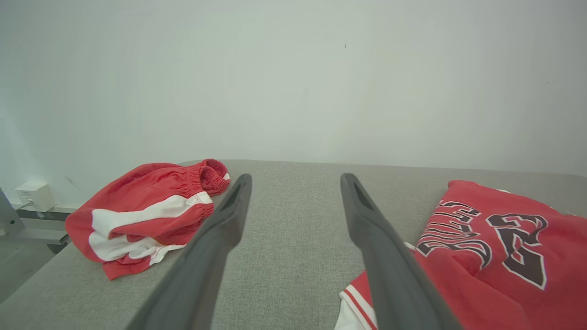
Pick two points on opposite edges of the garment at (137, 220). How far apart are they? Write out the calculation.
True span ≈ 22.0 cm
Edges: (84, 254), (224, 166)
Apparent span = √((224 − 84)² + (254 − 166)²) = 165 px
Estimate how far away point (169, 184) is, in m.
0.300
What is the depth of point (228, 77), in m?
0.565
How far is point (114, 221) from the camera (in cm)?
21.7
